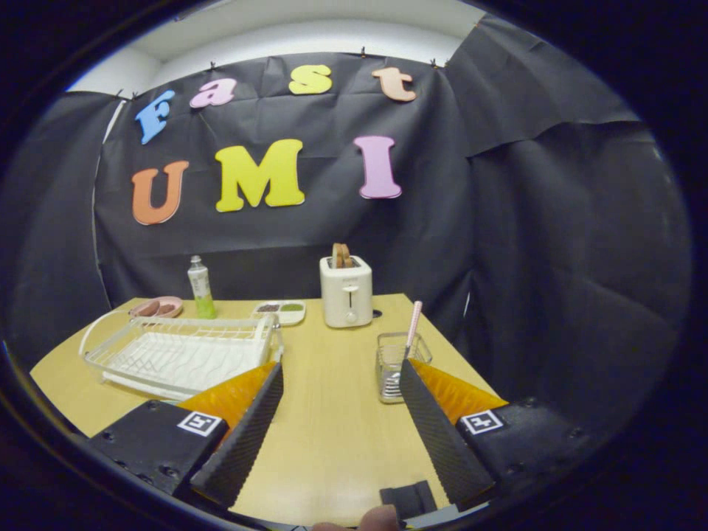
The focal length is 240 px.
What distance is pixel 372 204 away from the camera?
888mm

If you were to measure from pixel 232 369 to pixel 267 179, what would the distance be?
751 mm

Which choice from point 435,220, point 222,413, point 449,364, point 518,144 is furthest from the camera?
point 435,220

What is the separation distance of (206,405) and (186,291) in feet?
3.27

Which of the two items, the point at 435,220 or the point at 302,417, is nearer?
the point at 302,417

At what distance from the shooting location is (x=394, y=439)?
22.1 cm

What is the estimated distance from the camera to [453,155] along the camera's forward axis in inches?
33.27

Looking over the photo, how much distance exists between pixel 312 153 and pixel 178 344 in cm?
85.1

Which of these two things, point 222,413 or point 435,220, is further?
point 435,220

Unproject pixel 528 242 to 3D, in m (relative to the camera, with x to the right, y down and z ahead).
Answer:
(0.568, -0.091, 0.614)

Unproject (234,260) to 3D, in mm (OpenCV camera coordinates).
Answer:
(-463, -24, 841)

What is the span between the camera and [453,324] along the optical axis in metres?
1.03

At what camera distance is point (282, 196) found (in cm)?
82.8

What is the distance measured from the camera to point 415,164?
883 millimetres

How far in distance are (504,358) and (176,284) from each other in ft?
4.50

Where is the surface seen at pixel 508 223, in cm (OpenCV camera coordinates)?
(55.1, -17.6, 70.3)

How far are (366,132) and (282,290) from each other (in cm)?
81.0

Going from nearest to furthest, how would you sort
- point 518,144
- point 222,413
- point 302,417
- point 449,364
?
point 222,413 < point 302,417 < point 449,364 < point 518,144

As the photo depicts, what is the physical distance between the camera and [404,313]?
2.140 ft

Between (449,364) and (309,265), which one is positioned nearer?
(449,364)

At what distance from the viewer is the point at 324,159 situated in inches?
32.43

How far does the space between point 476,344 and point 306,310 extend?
0.74 meters

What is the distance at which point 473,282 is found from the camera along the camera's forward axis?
37.38 inches
